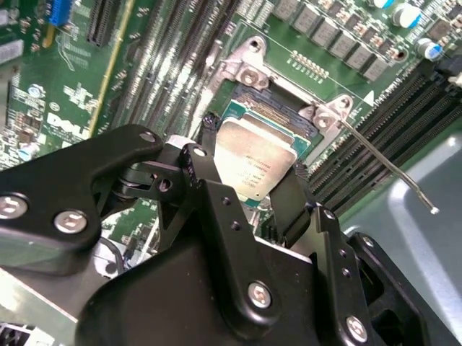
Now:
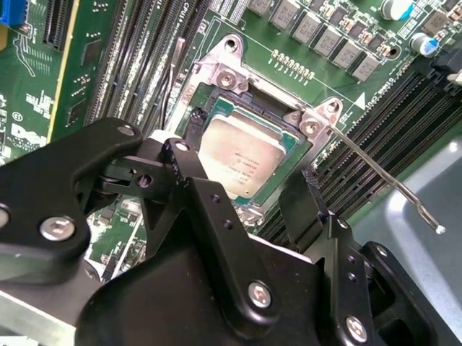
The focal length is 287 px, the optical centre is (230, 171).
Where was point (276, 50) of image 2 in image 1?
[295, 51]
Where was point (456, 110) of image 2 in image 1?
[455, 108]
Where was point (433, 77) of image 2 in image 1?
[436, 79]
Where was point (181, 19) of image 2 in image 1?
[210, 22]
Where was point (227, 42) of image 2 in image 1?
[251, 43]
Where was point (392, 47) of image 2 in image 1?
[400, 50]
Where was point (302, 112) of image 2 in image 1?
[316, 108]
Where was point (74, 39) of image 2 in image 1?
[122, 41]
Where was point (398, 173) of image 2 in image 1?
[401, 164]
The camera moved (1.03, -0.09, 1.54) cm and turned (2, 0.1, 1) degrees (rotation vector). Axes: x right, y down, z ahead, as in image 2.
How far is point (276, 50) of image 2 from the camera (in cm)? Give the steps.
In image 1: (295, 51)
Lens distortion: small
Corrected for the turn = (295, 51) rotated by (-2, -0.1, -1) degrees = (292, 62)
Parallax in x = 292 - 276 = 16 px
Pixels from centre = 292 - 230 = 62 px
Depth = (focal length * move right - pixels from centre * move ahead) / parallax = (287 * 1.03 - 62 * 1.54) / 16 = (295.61 - 95.48) / 16 = 200.13 / 16 = 12.5 cm
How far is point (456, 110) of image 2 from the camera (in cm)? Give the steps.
In image 1: (455, 108)
Lens distortion: small
Corrected for the turn = (455, 108) rotated by (-2, -0.1, -1) degrees = (452, 115)
Parallax in y = 115 - 110 = 5 px, too small to triangulate
Depth by eye: about 13.1 cm
